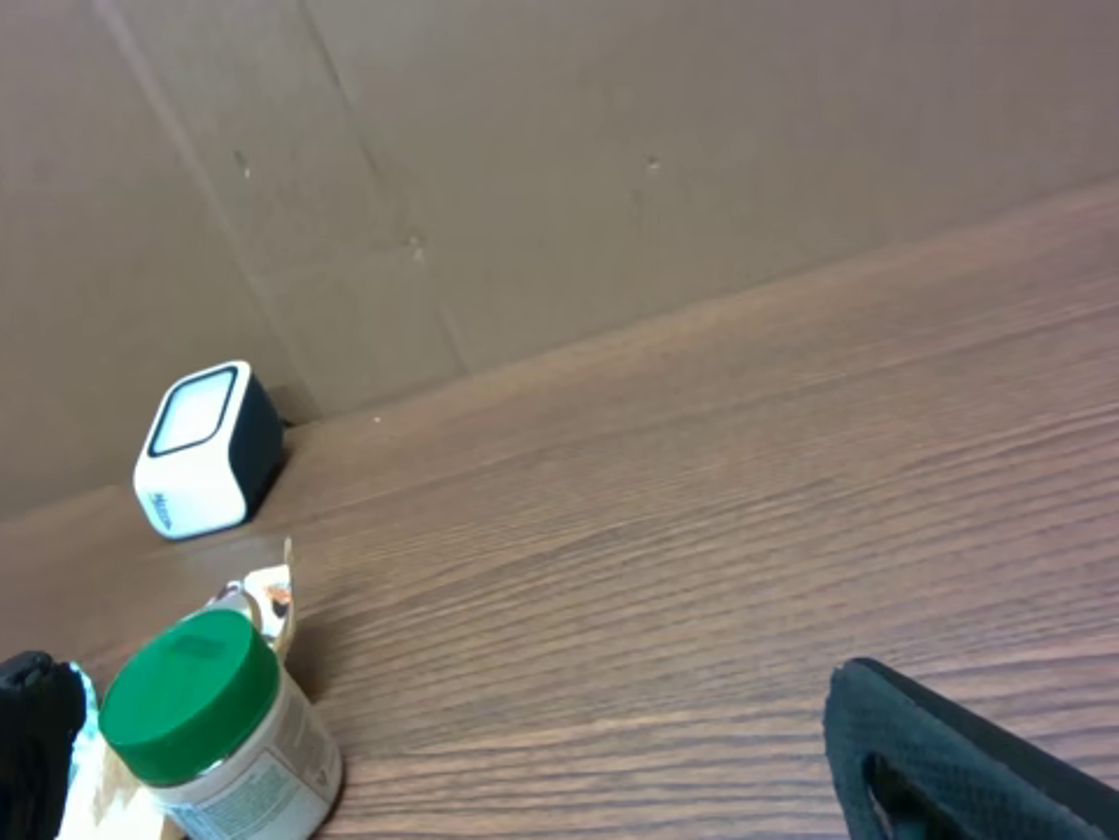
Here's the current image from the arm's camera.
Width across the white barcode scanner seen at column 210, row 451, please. 4.7 inches
